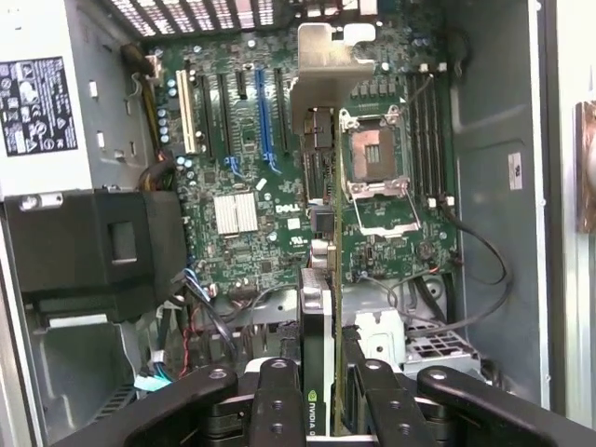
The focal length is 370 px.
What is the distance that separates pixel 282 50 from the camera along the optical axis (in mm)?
395

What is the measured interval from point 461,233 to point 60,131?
392 mm

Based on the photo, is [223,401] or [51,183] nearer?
[223,401]

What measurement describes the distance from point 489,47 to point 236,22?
242 mm

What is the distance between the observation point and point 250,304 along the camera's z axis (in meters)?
0.421

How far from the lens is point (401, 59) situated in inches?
15.72

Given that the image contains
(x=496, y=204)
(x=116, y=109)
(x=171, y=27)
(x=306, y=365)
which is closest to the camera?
(x=306, y=365)

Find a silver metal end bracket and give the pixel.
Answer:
[327,66]

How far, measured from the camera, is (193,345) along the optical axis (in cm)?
35.5

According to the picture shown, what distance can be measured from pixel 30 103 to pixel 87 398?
26.1 centimetres

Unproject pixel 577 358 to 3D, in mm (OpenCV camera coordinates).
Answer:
(217, 101, 281)

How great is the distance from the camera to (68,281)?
266 millimetres

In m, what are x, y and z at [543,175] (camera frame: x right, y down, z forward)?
(0.182, -0.039, 0.268)

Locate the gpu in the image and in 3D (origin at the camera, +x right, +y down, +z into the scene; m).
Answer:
(315,317), at (0.006, 0.031, 0.129)

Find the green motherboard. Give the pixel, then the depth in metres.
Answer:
(269,215), 0.411 metres

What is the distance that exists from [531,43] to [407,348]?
0.289 meters

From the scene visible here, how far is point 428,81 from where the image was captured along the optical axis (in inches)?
15.73

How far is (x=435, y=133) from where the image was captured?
0.407m

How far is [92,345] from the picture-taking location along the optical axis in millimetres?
355
